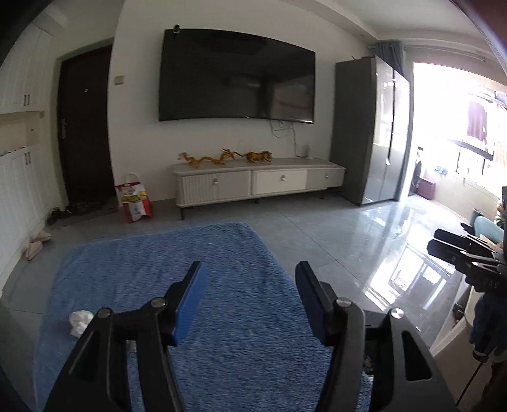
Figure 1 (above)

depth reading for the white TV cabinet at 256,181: 5.5 ft.
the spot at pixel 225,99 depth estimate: 4.8 ft.
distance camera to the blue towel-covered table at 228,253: 1.5 ft.
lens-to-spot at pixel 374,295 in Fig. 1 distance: 2.8 ft.
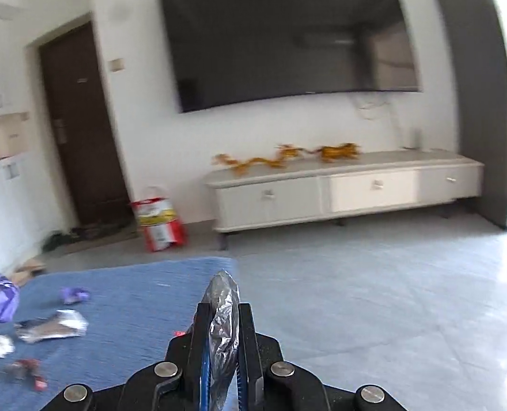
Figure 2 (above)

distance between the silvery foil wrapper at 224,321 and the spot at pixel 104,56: 6.8 ft.
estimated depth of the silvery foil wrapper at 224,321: 0.3 ft.
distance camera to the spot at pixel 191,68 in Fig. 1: 4.0 ft.
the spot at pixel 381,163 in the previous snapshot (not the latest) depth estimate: 5.9 ft.
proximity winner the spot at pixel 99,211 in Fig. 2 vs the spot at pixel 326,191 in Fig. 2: The spot at pixel 326,191 in Fig. 2.
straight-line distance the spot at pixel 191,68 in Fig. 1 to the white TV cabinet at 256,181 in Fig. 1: 3.8 ft.
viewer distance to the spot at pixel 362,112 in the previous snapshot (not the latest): 5.2 ft.
